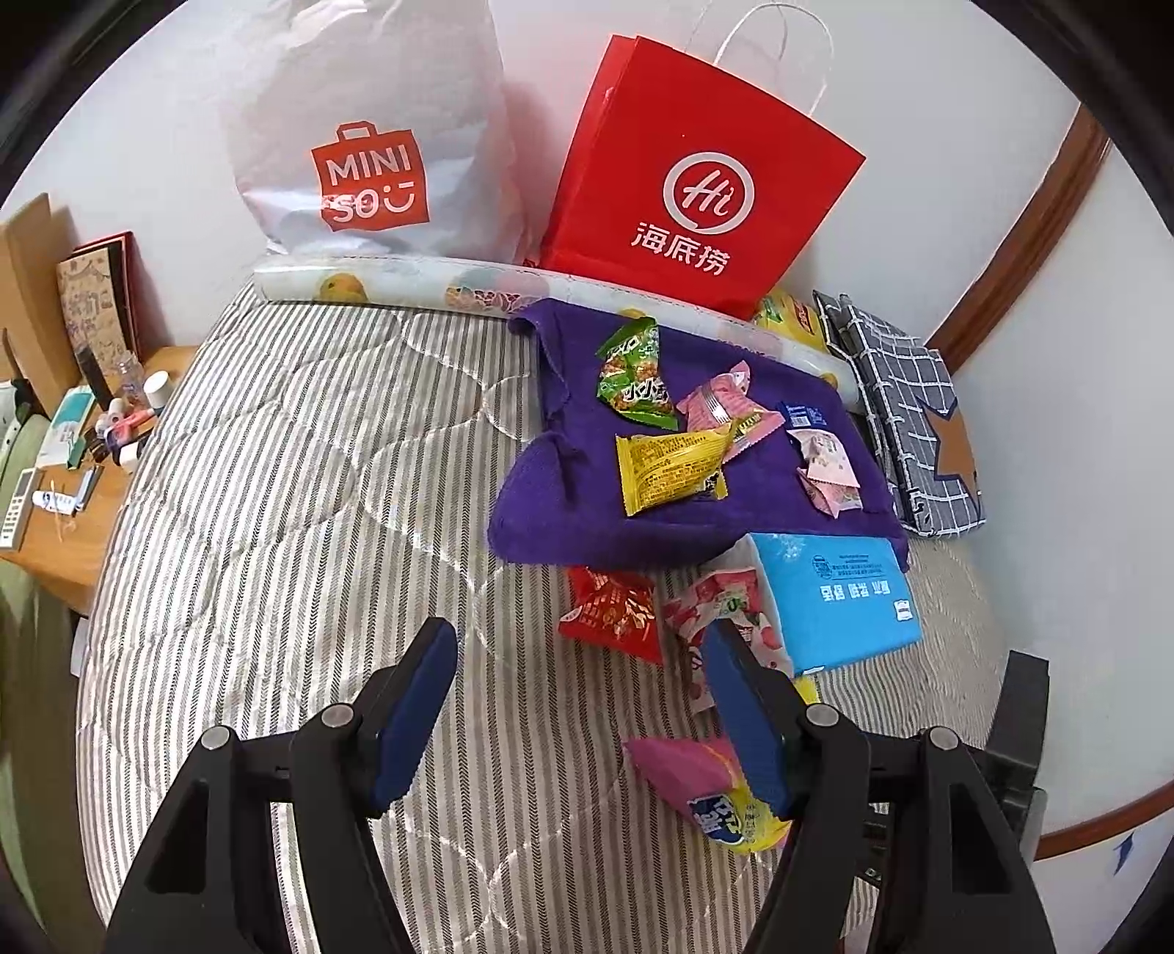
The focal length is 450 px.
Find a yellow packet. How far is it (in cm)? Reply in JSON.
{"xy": [666, 468], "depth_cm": 27.1}
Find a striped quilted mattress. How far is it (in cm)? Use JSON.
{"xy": [307, 505], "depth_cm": 22.8}
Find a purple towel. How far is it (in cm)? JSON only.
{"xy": [560, 508], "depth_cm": 23.3}
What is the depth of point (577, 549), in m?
0.24
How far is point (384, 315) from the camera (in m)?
0.33
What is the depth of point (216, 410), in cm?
23.3
